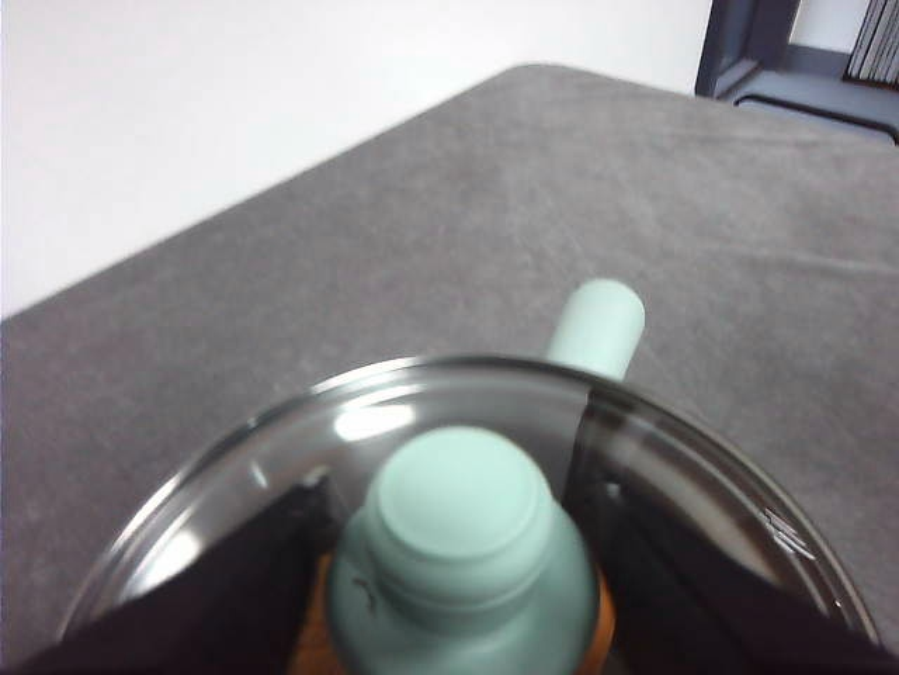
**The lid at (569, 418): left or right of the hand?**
Right

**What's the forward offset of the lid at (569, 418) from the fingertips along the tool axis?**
37 millimetres

